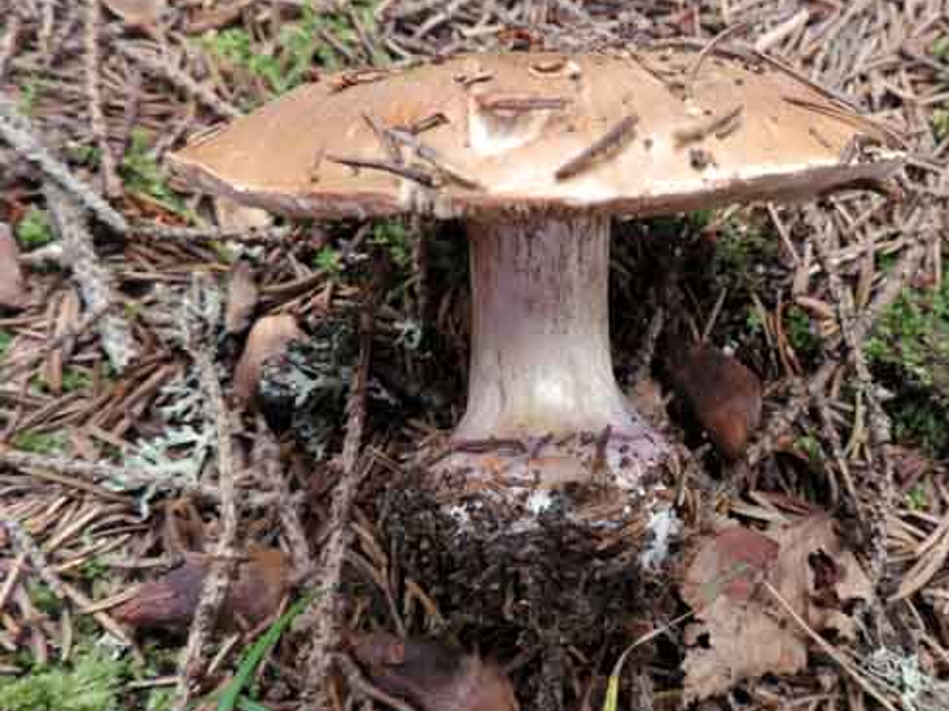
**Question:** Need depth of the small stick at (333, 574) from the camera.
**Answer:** In camera coordinates, the small stick at (333, 574) has a depth of 14.7 centimetres.

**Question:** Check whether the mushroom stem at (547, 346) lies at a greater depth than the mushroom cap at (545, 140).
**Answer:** Yes

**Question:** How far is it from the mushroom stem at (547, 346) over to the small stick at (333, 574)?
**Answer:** The mushroom stem at (547, 346) and the small stick at (333, 574) sit about 4.8 centimetres from each other.

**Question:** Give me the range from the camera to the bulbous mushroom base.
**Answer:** In camera coordinates, the bulbous mushroom base has a depth of 14.8 centimetres.

